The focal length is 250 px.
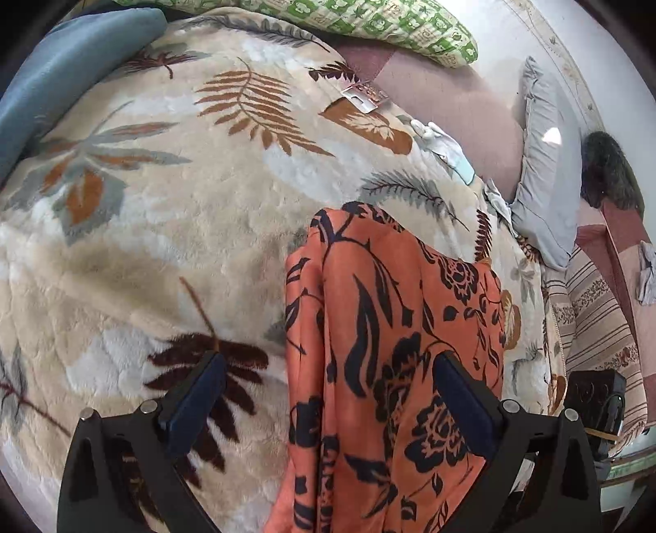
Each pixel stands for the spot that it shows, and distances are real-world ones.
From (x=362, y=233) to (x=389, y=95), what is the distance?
44.7 cm

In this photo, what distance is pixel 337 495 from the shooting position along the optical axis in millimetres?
87

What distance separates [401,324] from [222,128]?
0.685 feet

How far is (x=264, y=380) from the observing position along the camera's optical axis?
133 millimetres

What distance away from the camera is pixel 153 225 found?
0.415ft

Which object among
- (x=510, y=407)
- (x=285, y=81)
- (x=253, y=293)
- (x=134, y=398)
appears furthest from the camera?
(x=285, y=81)

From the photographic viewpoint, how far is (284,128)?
8.55 inches

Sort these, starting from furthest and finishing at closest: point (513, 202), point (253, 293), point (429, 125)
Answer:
point (513, 202), point (429, 125), point (253, 293)

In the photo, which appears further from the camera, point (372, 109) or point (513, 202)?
point (513, 202)

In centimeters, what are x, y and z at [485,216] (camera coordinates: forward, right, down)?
(43.8, 32.9, -13.8)

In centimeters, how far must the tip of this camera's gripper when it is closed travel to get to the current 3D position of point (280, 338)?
3.5

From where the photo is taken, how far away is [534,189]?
414 millimetres

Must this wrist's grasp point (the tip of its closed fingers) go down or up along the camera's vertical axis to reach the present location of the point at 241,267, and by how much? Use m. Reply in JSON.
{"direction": "up", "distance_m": 0.044}

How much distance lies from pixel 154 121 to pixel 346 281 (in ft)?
0.684

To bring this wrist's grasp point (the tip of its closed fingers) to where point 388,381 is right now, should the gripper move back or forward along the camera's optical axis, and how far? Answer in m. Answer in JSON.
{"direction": "back", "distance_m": 0.027}

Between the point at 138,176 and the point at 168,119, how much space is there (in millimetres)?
70

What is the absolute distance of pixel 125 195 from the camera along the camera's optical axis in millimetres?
119

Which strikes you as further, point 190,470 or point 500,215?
point 500,215

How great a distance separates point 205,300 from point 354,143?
9.79 inches

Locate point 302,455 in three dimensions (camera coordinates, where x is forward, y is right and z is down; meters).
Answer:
(0.100, -0.012, 0.083)

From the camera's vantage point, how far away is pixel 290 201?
192 millimetres

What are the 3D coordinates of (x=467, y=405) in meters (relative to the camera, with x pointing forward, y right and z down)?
(0.075, 0.052, 0.045)

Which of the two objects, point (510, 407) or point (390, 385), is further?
point (390, 385)

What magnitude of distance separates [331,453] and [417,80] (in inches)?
22.34

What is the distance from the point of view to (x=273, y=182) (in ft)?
0.616

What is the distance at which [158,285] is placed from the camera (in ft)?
0.387

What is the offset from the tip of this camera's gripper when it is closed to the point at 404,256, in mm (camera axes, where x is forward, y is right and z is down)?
(5, 43, -50)
